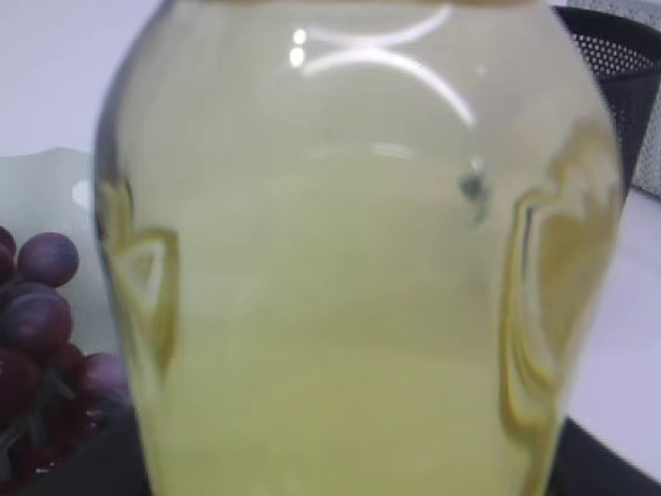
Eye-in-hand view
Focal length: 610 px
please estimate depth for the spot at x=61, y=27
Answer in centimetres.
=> 57.3 centimetres
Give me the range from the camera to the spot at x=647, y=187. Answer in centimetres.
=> 30.4 centimetres
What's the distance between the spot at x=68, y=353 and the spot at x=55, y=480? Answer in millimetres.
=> 108 millimetres
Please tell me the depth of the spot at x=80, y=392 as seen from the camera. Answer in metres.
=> 0.167 metres
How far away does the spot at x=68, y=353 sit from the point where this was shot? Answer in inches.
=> 7.0 inches
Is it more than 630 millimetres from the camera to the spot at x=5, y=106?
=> no
